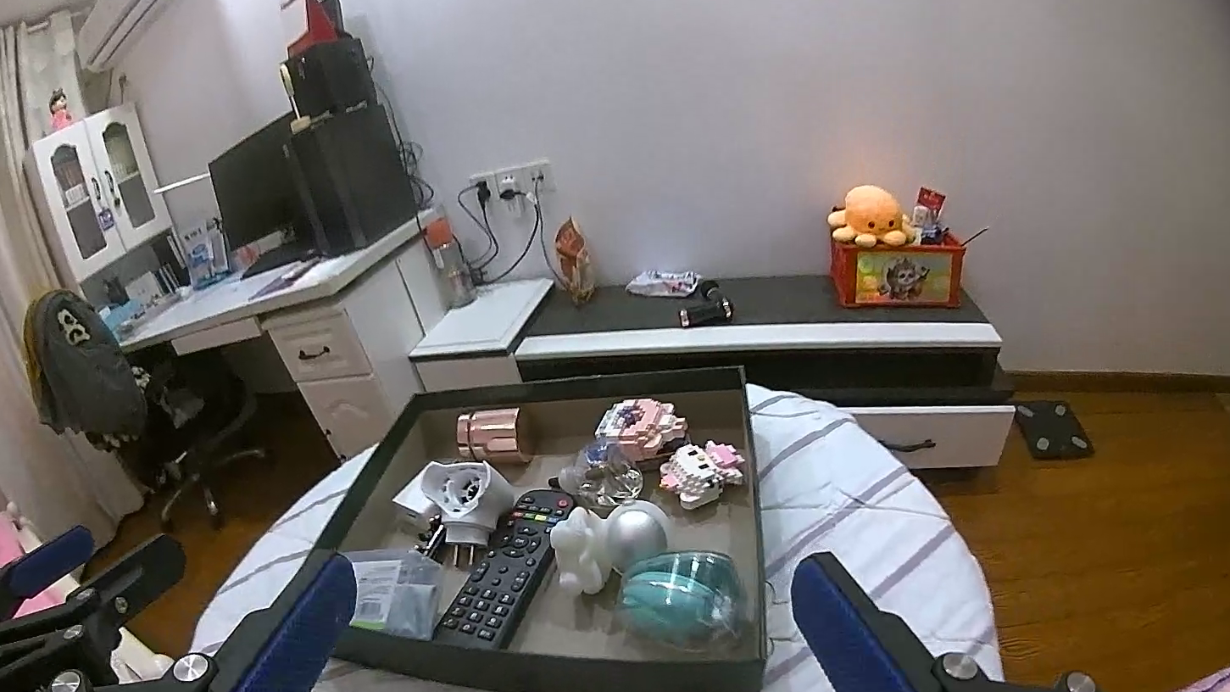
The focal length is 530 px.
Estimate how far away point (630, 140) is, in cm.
123.2
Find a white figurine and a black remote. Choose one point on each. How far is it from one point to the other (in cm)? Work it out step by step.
White figurine: at (591, 545), depth ~ 28.3 cm
Black remote: at (487, 611), depth ~ 28.9 cm
Gap in the image plane ~ 7.4 cm
Depth gap = 28.9 - 28.3 = 0.6 cm
Straight-line distance = sqrt(gap in the image plane**2 + depth gap**2) = sqrt(7.4**2 + 0.6**2) = 7.4 cm
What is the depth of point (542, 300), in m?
1.46
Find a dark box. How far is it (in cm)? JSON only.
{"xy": [610, 664], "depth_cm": 21.0}
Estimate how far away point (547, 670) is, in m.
0.23
